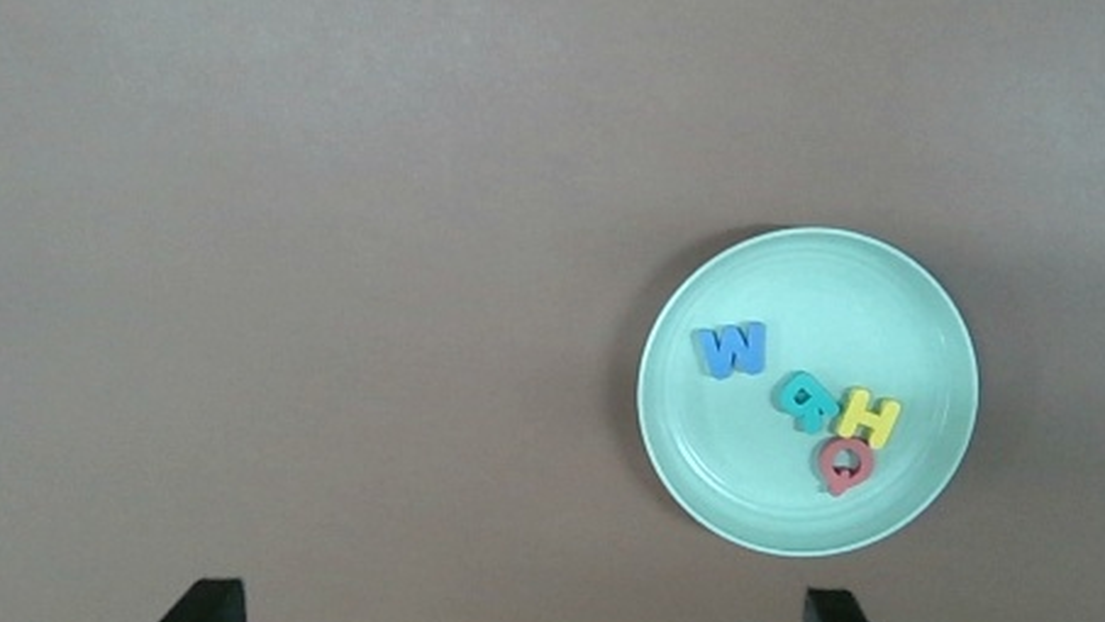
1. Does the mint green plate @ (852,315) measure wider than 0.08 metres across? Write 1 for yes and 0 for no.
1
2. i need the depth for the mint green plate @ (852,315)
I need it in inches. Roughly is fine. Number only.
22
